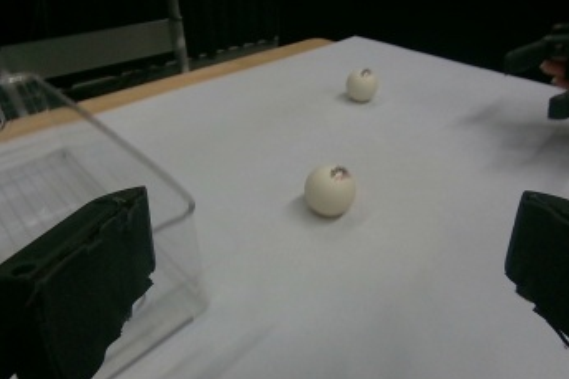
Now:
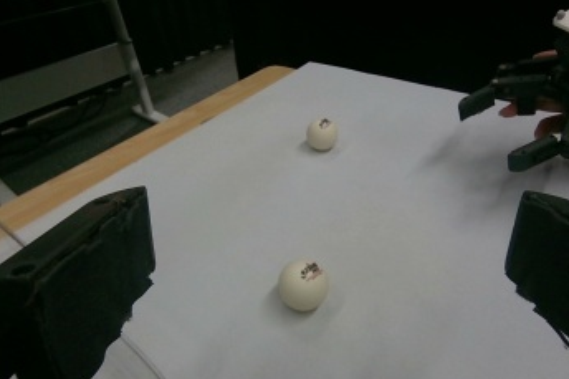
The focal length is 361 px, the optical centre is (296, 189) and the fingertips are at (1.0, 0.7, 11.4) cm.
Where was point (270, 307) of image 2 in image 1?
[294, 211]
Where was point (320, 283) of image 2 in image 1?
[347, 186]
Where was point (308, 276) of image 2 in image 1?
[336, 176]
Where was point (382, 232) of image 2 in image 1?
[412, 169]
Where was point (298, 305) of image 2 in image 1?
[324, 208]
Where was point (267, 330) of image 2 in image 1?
[289, 230]
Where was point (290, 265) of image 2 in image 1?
[319, 167]
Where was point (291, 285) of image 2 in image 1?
[319, 183]
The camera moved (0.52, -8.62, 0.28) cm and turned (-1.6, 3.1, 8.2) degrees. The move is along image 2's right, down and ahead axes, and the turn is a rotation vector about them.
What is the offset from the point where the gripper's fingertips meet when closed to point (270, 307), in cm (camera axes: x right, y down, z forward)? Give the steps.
Match in image 1: (294, 211)
Lens distortion: small
Without the rotation = (294, 211) rotated by (1.6, -3.1, -8.2) degrees = (277, 202)
Shift in y = 202 − 307 = -105 px
Pixels from centre = 202 − 189 = 13 px
Depth = (focal length × move down − pixels from centre × move ahead) ÷ shift = (361 × (-8.62) − 13 × 0.28) ÷ (-105) = (-3111.82 − 3.64) ÷ (-105) = -3115.46 ÷ (-105) = 29.7 cm
Right of the camera = (x − centre x) × depth ÷ focal length = (270 − 296) × 29.7 ÷ 361 = -2.1 cm
Down from the camera = (y − centre y) × depth ÷ focal length = (307 − 189) × 29.7 ÷ 361 = 9.7 cm
Offset = (right, down, depth) − fingertips = (-2.1, 9.7, 29.7) − (1.0, 0.7, 11.4) = (-3.1, 9.0, 18.3) cm
Between the fingers? no
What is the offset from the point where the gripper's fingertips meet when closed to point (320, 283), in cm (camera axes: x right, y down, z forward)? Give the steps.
Match in image 1: (347, 186)
Lens distortion: small
Without the rotation = (347, 186) rotated by (1.6, -3.1, -8.2) degrees = (326, 170)
Shift in y = 170 − 283 = -113 px
Pixels from centre = 170 − 189 = -19 px
Depth = (focal length × move down − pixels from centre × move ahead) ÷ shift = (361 × (-8.62) − (-19) × 0.28) ÷ (-113) = (-3111.82 − (-5.32)) ÷ (-113) = -3106.5 ÷ (-113) = 27.5 cm
Right of the camera = (x − centre x) × depth ÷ focal length = (320 − 296) × 27.5 ÷ 361 = 1.8 cm
Down from the camera = (y − centre y) × depth ÷ focal length = (283 − 189) × 27.5 ÷ 361 = 7.2 cm
Offset = (right, down, depth) − fingertips = (1.8, 7.2, 27.5) − (1.0, 0.7, 11.4) = (0.8, 6.5, 16.1) cm
Between the fingers? no
